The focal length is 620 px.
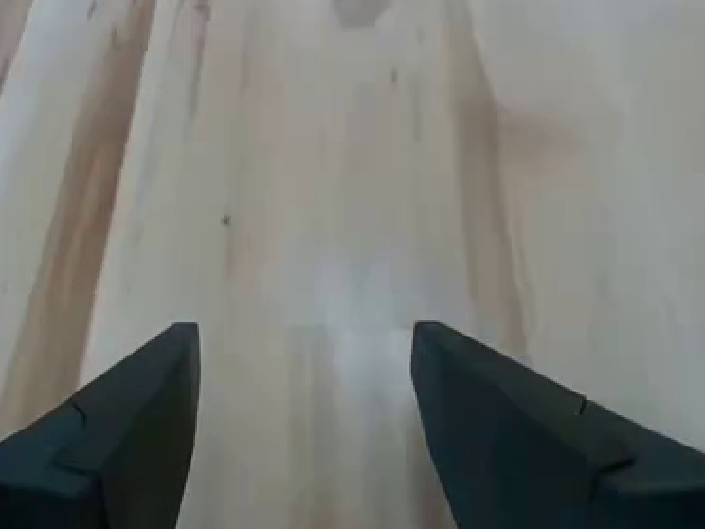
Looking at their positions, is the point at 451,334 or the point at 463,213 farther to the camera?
the point at 463,213

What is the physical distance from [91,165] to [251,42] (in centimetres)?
6.0

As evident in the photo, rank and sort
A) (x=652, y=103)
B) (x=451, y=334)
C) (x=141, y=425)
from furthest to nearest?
(x=652, y=103) > (x=451, y=334) > (x=141, y=425)

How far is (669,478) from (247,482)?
84 mm

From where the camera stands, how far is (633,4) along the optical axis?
183mm

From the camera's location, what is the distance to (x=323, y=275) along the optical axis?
0.145m

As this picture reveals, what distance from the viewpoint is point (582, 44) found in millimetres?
176

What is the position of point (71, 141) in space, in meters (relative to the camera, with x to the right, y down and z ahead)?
(-0.080, -0.035, 0.164)

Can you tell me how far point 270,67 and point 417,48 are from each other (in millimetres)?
42

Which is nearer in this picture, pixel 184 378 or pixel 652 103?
pixel 184 378

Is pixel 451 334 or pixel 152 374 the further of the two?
pixel 451 334

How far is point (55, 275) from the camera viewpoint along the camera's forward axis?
145 millimetres

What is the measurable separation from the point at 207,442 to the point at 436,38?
0.126 m

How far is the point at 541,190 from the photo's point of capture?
155 millimetres

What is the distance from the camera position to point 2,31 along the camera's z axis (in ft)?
0.604

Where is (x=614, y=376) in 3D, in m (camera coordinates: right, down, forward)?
(0.053, 0.023, 0.135)

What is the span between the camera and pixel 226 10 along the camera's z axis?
18.6cm

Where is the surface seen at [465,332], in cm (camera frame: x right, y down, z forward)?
(2.4, 1.5, 13.9)

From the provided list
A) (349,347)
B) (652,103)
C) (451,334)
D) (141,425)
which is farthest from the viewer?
(652,103)

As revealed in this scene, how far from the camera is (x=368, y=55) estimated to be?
176 millimetres

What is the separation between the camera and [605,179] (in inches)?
6.18
